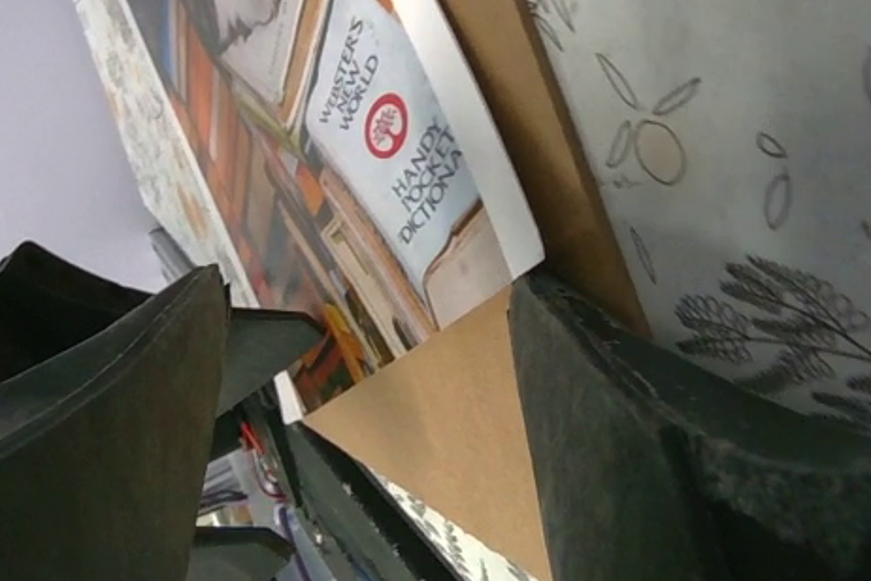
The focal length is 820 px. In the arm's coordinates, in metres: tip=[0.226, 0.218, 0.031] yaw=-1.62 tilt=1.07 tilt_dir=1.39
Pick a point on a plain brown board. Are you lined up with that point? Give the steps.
Plain brown board: at (427, 423)
Spot straight below the gripper: (484, 232)
Gap right in the image ≈ -0.014 m
Gap up in the image ≈ -0.094 m
Image right, in the arm's axes = (cos(yaw), sin(yaw)) = (cos(-1.62), sin(-1.62)) = (-0.049, -0.999)
Image up, in the arm's axes = (-sin(yaw), cos(yaw)) = (0.999, -0.049)
Move = gap right · image right + gap up · image up = -0.014 · (-0.049, -0.999) + (-0.094) · (0.999, -0.049) = (-0.093, 0.019) m
New position = tip + move = (0.226, 0.218) + (-0.093, 0.019) = (0.133, 0.237) m
Distance to move = √((-0.093)² + 0.019²) = 0.095 m
Lined up (within 0.02 m)? 0.095 ≥ 0.02, so no
